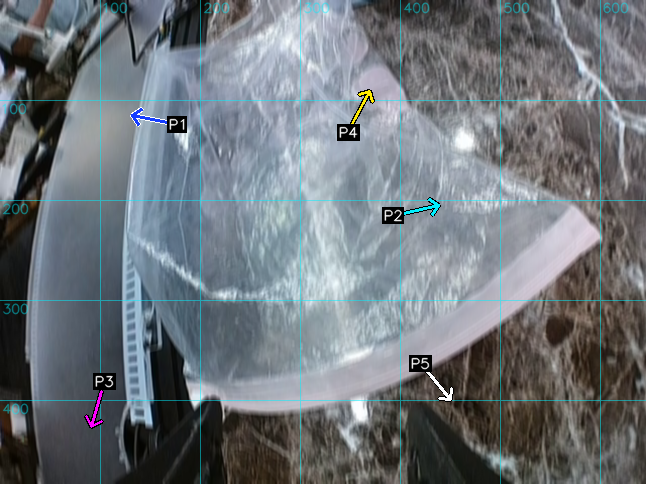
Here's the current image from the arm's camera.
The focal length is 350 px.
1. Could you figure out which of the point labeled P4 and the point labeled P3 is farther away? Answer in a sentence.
Of the point labeled P4 and the point labeled P3, the more distant from the viewpoint is the point labeled P3.
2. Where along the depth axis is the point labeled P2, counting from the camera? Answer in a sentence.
Measured from the camera, the point labeled P2 is 193 mm away.
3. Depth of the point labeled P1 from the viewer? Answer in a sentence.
The point labeled P1 is at a depth of 432 mm.
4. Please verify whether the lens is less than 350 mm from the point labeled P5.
Yes.
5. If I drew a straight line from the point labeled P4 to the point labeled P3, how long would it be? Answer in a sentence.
The actual distance between the point labeled P4 and the point labeled P3 is close to 465 mm.
